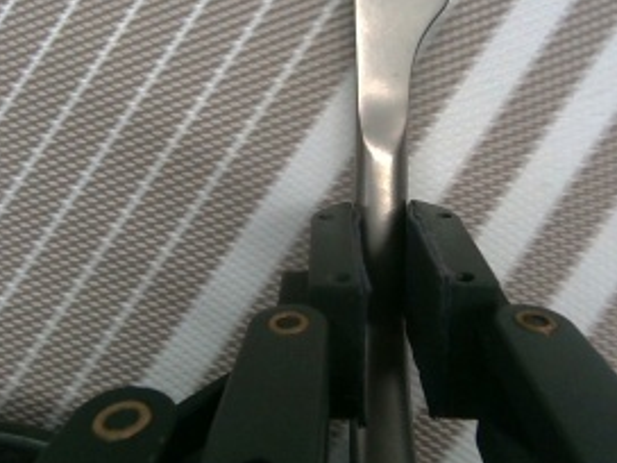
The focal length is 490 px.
Prompt: Would the slim metal utensil at (398, 46) be more than 200 millimeters from the camera in this shot?
a. Yes b. No
Response: b

Prompt: Measure the point at (418, 85) to the slim metal utensil at (398, 46), straight line.
a. 10 millimeters b. 104 millimeters c. 48 millimeters d. 22 millimeters
Response: d

Prompt: Which of the point at (472, 355) and the point at (559, 289) is at the greater distance from the camera?
a. the point at (472, 355) b. the point at (559, 289)
Response: b

Prompt: What's the range from the camera to the point at (443, 355)?
a. 27 millimeters b. 44 millimeters c. 16 millimeters d. 72 millimeters
Response: d

